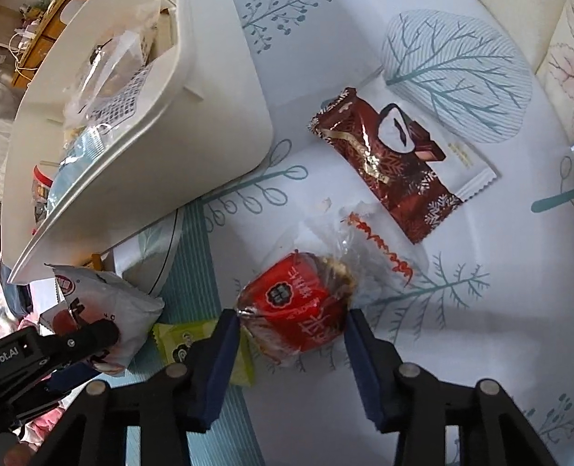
**Question:** Pick the nearer of the spot at pixel (146, 367) and the spot at pixel (170, 329).
**Answer:** spot at pixel (170, 329)

**Question:** farther from camera: the spot at pixel (245, 226) than the spot at pixel (429, 308)? Yes or no?
**Answer:** yes

**Question:** How far away from the viewer does the spot at pixel (500, 376) sit? In m, please. Digits only.
**Answer:** 0.100

**Question:** Distance of the spot at pixel (178, 221) from the lens? In m, please. Digits only.
**Answer:** 0.183

**Question:** Estimate the camera's range to the spot at pixel (486, 300). In m, please. Digits only.
**Answer:** 0.108

